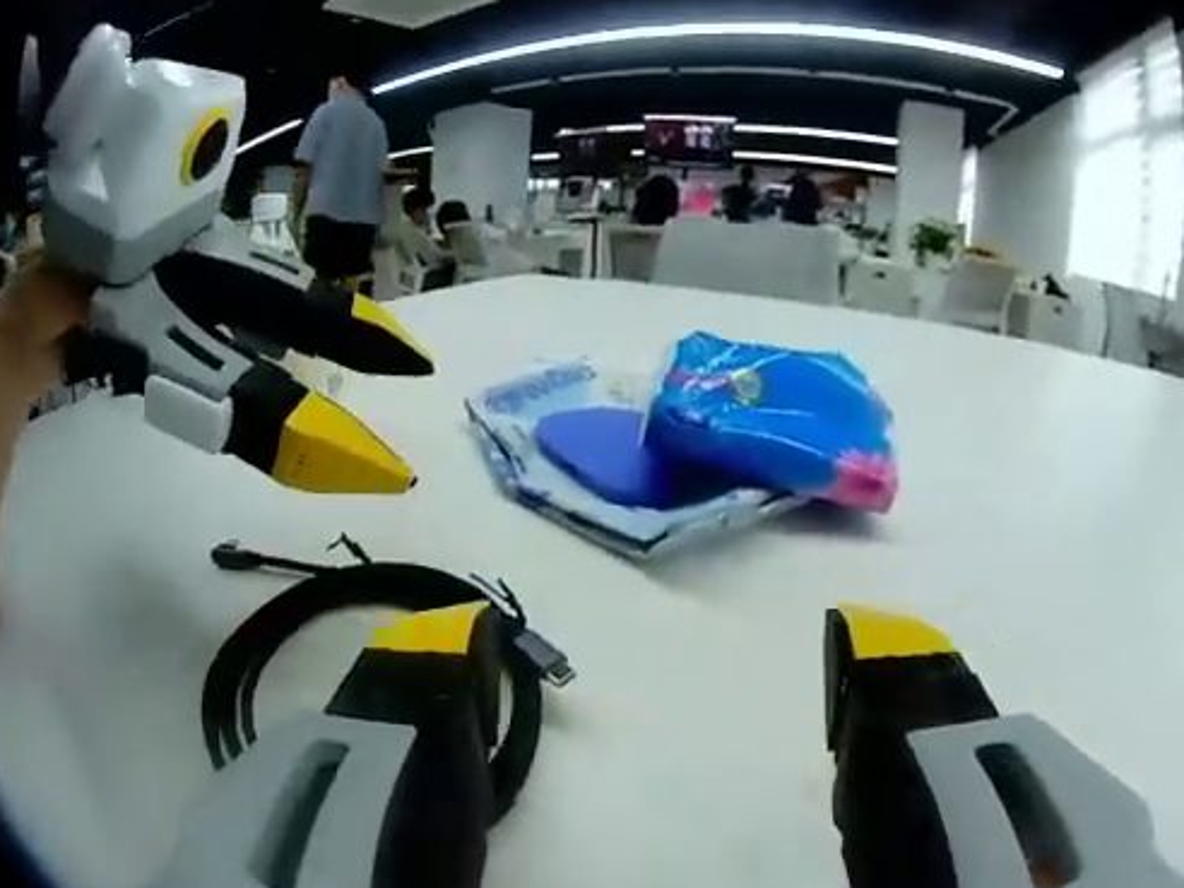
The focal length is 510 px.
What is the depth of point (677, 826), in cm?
10.3
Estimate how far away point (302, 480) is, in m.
0.12
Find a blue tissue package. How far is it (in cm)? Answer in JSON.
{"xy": [785, 419], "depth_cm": 25.7}
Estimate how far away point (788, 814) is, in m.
0.10
